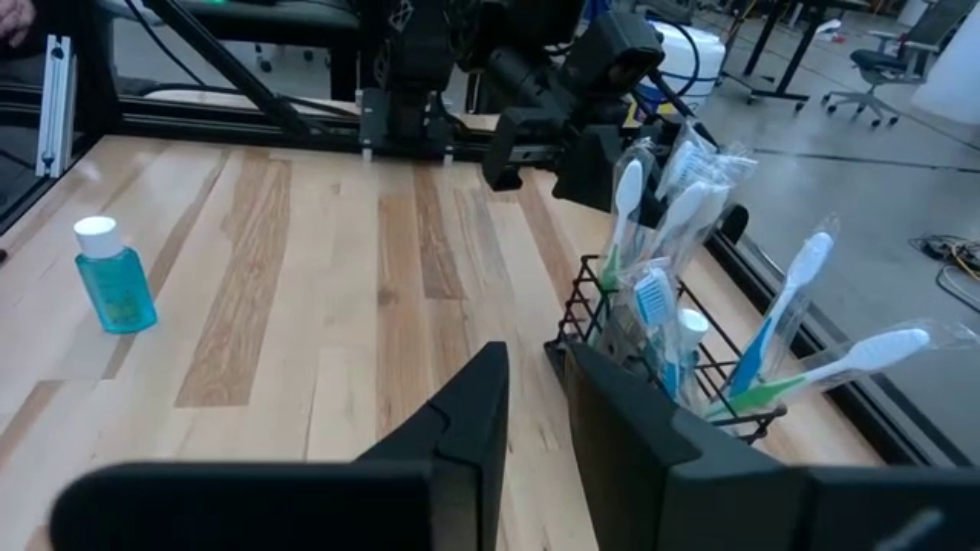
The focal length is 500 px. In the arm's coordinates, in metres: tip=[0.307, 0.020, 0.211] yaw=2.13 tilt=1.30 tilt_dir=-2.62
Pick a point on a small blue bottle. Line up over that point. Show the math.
Small blue bottle: at (114, 276)
Where the gripper would land: below the image
Gap right in the image ≈ -0.251 m
Gap up in the image ≈ 0.198 m
Image right, in the arm's axes = (cos(yaw), sin(yaw)) = (cos(2.13), sin(2.13)) = (-0.531, 0.848)
Image up, in the arm's axes = (-sin(yaw), cos(yaw)) = (-0.848, -0.531)
Move = gap right · image right + gap up · image up = -0.251 · (-0.531, 0.848) + 0.198 · (-0.848, -0.531) = (-0.035, -0.318) m
New position = tip + move = (0.307, 0.020) + (-0.035, -0.318) = (0.272, -0.298) m
Length of the move = √((-0.035)² + (-0.318)²) = 0.320 m
Lined up to begin with (within 0.02 m)? 0.320 ≥ 0.02, so no
